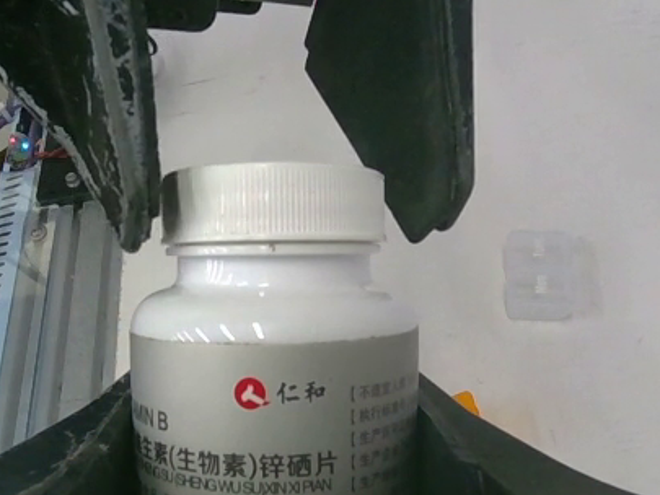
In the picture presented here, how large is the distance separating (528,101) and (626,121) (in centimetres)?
7.4

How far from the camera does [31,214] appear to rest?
53.1 cm

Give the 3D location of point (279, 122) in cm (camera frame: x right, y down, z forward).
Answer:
(-4.4, -10.6, 55.5)

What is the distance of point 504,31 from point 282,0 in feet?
1.516

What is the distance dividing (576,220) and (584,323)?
0.083 m

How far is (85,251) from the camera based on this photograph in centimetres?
49.8

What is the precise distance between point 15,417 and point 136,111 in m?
0.395

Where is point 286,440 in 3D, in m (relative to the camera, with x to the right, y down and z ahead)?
(-0.006, 0.027, 0.087)

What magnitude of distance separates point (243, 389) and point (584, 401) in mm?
338

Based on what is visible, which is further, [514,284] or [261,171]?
[514,284]

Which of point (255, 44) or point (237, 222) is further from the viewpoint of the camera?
point (255, 44)

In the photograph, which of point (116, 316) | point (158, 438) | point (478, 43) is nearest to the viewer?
point (158, 438)

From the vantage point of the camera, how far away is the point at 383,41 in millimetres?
136

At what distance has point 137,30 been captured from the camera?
0.093 meters

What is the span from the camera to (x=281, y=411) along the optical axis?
87 millimetres

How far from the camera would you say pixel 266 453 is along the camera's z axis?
0.285 ft

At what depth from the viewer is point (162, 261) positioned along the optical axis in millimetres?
477

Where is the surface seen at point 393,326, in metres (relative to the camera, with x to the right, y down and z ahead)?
(0.010, 0.012, 0.098)

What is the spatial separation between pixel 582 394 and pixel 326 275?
0.330m

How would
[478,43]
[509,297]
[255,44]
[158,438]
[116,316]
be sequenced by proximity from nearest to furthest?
[158,438] → [509,297] → [116,316] → [478,43] → [255,44]

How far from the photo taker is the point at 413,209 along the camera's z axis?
0.131 m

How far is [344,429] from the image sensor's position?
0.090 meters

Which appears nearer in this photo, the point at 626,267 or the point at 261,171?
the point at 261,171
